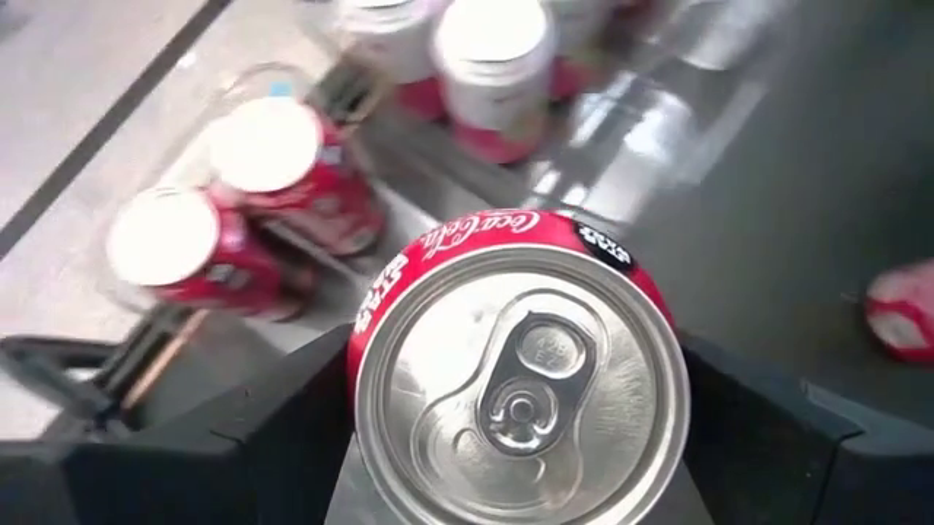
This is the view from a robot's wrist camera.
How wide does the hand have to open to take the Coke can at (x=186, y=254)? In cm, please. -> 5.4 cm
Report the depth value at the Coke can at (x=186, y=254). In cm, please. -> 24.1 cm
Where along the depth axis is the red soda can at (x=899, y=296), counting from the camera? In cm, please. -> 28.5 cm
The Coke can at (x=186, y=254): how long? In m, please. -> 0.122 m
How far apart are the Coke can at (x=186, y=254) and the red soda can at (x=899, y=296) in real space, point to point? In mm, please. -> 410 mm
